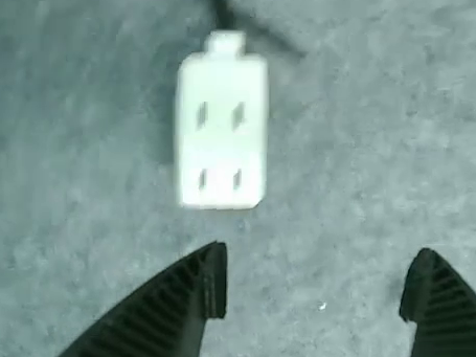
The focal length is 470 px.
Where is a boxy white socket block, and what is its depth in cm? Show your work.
Location: (223, 82)
Endpoints: (219, 209), (224, 32)
Size in the image = √((224 - 219)² + (209 - 32)²) = 177 px
Physical size ≈ 6.0 cm
Depth = focal length × physical size / size in the image = 470 × 6.0 / 177 = 15.9 cm
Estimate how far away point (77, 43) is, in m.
0.17
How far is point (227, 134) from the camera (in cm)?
15.6
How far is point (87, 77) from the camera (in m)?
0.17
